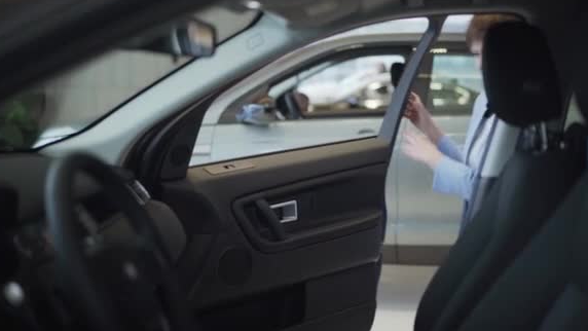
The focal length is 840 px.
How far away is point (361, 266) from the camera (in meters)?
2.81

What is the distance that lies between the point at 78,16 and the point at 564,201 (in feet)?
3.99

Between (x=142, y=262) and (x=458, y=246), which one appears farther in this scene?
(x=458, y=246)

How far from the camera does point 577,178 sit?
201 centimetres

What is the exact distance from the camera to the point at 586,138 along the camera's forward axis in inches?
79.3

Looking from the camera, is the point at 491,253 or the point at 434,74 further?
the point at 434,74

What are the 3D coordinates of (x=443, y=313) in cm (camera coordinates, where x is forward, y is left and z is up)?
(205, -37, -36)

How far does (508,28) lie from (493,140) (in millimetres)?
770

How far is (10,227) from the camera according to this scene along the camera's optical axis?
158 cm

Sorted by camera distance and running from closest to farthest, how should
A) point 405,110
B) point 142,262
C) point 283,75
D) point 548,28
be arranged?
1. point 142,262
2. point 548,28
3. point 405,110
4. point 283,75

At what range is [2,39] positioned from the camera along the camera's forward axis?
118 centimetres

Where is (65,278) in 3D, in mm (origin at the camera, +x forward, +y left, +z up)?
(1292, 352, -173)

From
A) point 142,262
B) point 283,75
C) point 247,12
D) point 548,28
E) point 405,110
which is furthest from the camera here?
point 283,75

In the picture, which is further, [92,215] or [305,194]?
[305,194]

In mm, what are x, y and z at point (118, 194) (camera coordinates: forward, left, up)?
(1522, 319, -53)

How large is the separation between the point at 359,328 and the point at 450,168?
2.32 feet

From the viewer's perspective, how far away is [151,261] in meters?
1.55

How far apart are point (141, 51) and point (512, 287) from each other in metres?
0.99

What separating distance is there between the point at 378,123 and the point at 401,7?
60.0 inches

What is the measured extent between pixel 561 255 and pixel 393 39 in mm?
2254

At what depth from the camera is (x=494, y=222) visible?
2.07 metres

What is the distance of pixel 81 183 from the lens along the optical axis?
1.75m

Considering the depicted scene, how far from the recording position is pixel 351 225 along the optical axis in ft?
9.17
